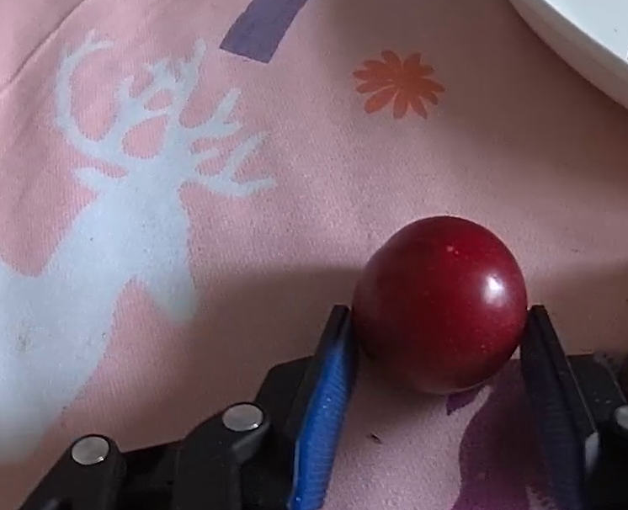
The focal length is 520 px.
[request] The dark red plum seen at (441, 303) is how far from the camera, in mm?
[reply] about 99 mm
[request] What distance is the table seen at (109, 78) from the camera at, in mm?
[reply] about 179 mm
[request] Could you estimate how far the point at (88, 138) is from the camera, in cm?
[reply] about 16.4 cm
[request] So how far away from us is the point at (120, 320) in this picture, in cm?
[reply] about 13.6 cm
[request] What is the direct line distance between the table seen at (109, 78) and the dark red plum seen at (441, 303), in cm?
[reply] about 15.1 cm
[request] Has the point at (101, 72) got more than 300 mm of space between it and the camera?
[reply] no
